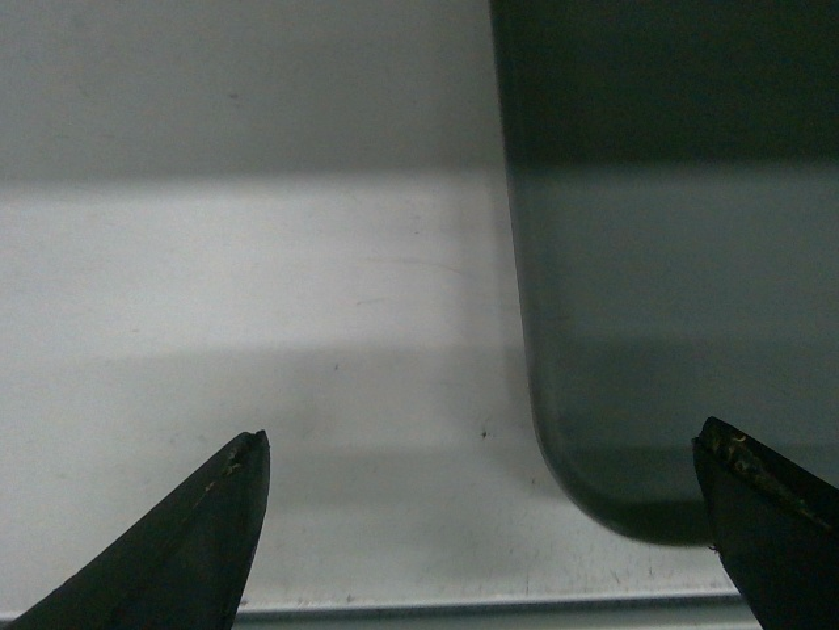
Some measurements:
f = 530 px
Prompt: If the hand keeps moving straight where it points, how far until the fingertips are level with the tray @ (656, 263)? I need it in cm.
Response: 5.7 centimeters

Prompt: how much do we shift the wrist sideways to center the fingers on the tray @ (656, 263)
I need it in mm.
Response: right: 52 millimeters

